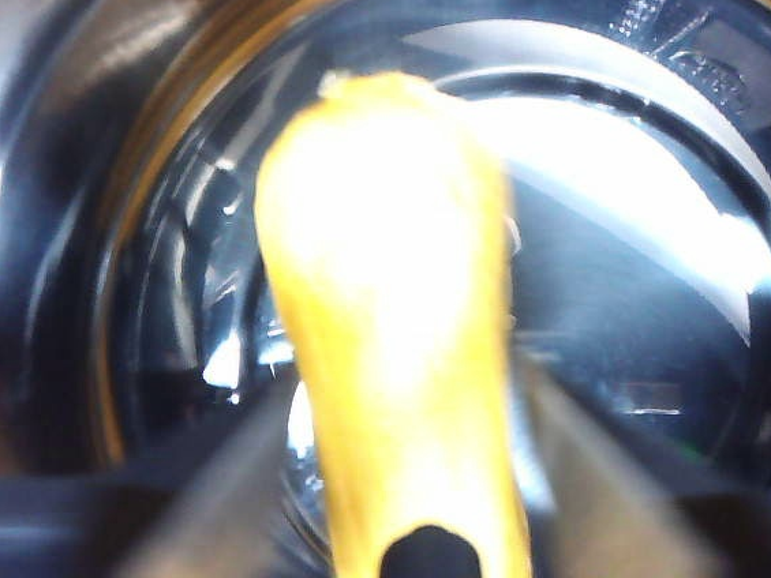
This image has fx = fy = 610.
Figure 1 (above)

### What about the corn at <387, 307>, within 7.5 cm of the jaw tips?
yes

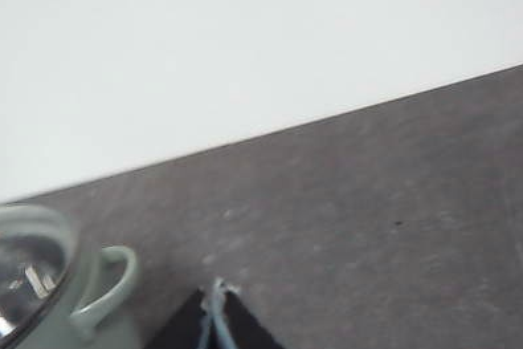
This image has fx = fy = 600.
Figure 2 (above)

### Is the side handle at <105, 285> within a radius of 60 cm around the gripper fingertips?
yes

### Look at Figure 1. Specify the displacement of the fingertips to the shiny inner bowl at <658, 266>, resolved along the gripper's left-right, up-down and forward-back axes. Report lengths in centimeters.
6.0 right, 1.1 up, 3.0 forward

